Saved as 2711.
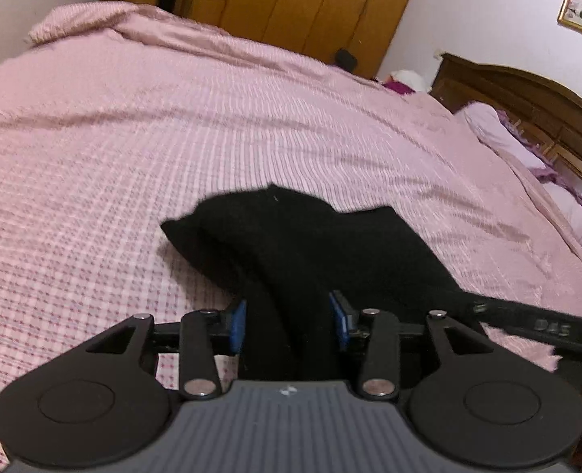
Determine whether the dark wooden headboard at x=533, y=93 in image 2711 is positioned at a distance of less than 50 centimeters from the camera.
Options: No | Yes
No
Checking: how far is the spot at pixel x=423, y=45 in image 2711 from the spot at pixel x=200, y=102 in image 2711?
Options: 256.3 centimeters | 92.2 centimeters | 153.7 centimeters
256.3 centimeters
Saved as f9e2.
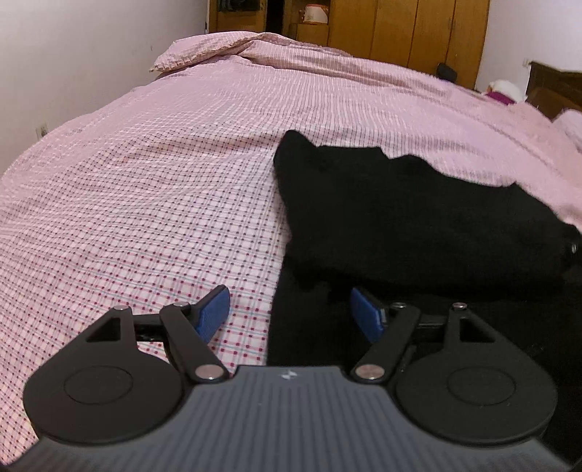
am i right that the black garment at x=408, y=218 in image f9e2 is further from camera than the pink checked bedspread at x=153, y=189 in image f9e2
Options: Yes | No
No
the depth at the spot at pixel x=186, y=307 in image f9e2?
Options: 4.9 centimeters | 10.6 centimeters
10.6 centimeters
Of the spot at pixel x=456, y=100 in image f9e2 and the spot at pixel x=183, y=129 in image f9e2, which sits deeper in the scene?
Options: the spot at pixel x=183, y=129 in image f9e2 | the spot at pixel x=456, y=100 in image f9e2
the spot at pixel x=456, y=100 in image f9e2
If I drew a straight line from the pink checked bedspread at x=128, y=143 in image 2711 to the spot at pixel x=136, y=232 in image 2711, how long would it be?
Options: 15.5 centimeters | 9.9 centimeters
15.5 centimeters
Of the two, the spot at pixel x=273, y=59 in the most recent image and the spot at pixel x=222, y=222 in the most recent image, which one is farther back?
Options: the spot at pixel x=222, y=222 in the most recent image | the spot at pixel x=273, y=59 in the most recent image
the spot at pixel x=273, y=59 in the most recent image
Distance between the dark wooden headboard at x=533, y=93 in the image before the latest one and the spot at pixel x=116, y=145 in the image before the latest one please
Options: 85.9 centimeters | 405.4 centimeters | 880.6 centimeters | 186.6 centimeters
186.6 centimeters
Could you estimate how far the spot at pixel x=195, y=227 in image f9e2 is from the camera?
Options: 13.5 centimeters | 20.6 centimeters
20.6 centimeters
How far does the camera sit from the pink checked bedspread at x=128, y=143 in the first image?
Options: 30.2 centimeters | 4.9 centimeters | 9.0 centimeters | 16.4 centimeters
30.2 centimeters
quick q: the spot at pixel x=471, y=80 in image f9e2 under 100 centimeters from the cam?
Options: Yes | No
No
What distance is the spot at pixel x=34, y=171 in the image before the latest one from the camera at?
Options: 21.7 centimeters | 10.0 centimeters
21.7 centimeters
